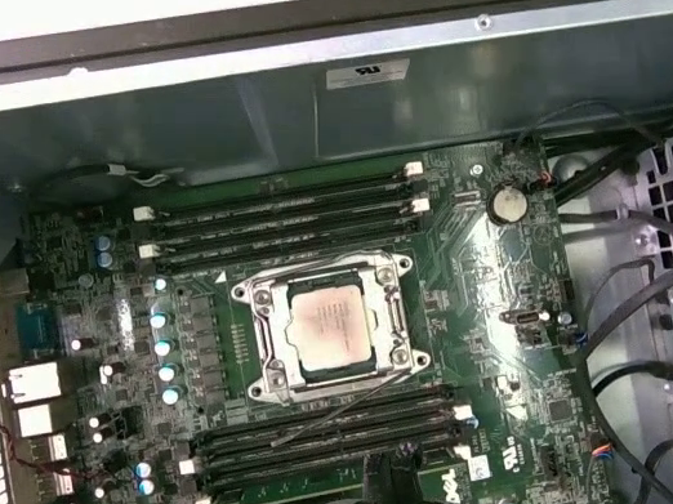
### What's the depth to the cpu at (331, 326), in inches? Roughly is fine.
It's about 11 in away.

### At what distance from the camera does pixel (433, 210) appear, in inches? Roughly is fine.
Close to 12 in.

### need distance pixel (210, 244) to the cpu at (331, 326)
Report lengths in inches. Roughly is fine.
Roughly 3 in.

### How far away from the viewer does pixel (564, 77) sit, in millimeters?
That's 223 mm.

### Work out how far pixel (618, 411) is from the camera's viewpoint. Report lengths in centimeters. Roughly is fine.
Around 30 cm.

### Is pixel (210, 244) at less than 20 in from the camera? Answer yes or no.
yes

